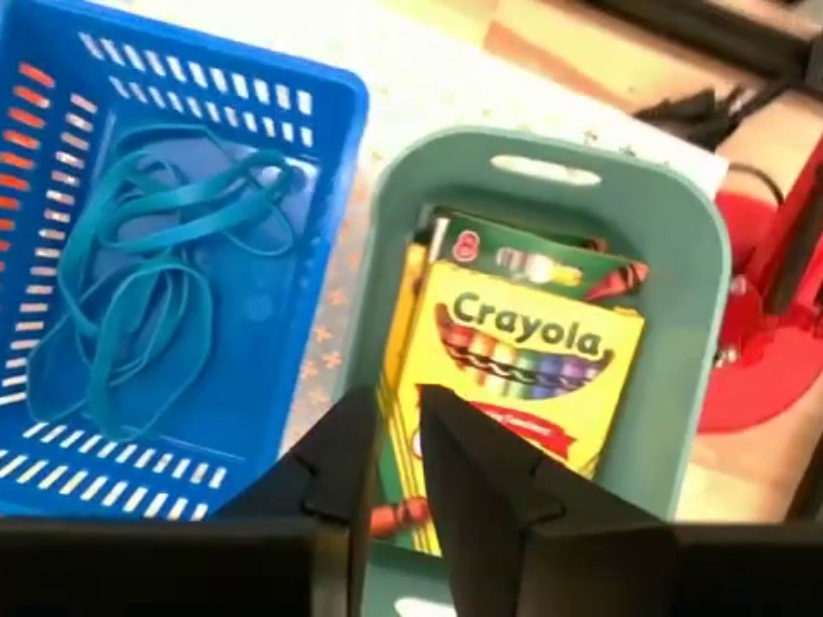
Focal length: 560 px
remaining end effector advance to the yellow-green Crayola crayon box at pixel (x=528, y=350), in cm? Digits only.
10.3
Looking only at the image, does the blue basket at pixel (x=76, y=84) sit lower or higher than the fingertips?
Higher.
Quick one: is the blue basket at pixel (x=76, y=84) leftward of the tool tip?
Yep.
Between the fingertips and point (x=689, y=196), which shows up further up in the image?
Point (x=689, y=196).
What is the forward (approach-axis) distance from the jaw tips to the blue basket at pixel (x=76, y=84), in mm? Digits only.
181
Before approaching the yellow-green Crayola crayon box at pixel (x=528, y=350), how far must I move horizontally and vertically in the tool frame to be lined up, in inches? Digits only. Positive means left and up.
(-2.4, -1.4)
